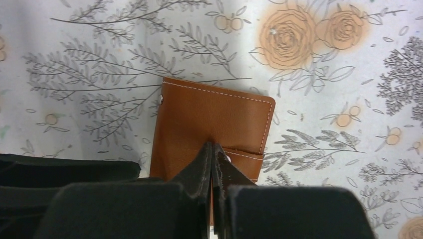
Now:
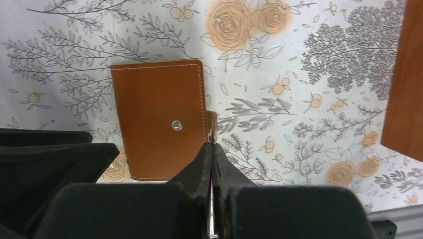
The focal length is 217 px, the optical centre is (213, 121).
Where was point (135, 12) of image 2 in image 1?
[173, 21]
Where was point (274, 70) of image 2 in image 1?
[341, 96]
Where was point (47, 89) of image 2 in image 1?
[66, 110]
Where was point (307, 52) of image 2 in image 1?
[387, 74]
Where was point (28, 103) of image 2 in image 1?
[45, 125]
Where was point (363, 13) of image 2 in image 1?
out of view
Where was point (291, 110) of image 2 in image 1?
[358, 147]
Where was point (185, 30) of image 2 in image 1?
[231, 43]
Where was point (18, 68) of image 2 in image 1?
[37, 85]
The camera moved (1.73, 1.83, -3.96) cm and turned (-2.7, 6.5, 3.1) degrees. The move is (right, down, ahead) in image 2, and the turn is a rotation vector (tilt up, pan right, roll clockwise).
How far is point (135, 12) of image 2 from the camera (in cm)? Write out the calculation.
In image 1: (173, 21)
Lens distortion: small
With the camera's turn undone = (173, 21) rotated by (2.7, -6.5, -3.1) degrees = (140, 8)
Shift in x = 140 - 135 = 5 px, too small to triangulate
Depth by eye ≈ 17.7 cm
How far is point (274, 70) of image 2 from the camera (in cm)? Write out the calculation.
In image 1: (341, 96)
Lens distortion: small
With the camera's turn undone = (341, 96) rotated by (2.7, -6.5, -3.1) degrees = (309, 81)
Shift in x = 309 - 274 = 35 px
Pixels from centre = 309 - 213 = 96 px
Depth = (focal length * move right - pixels from centre * move ahead) / shift = (217 * 1.73 - 96 * (-3.96)) / 35 = (375.41 - (-380.16)) / 35 = 755.57 / 35 = 21.6 cm
